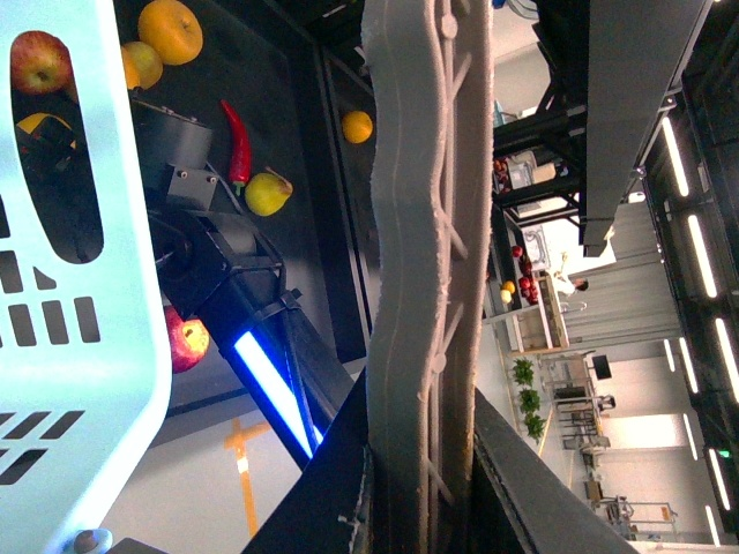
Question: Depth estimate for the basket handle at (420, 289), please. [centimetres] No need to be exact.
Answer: Roughly 7 cm.

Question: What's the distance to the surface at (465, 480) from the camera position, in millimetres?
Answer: Roughly 72 mm.

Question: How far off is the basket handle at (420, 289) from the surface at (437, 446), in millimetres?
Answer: Roughly 25 mm.

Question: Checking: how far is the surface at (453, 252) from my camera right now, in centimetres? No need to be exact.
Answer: Roughly 7 cm.

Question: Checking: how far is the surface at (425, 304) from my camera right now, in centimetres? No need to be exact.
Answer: Roughly 7 cm.

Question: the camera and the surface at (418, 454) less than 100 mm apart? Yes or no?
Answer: Yes.

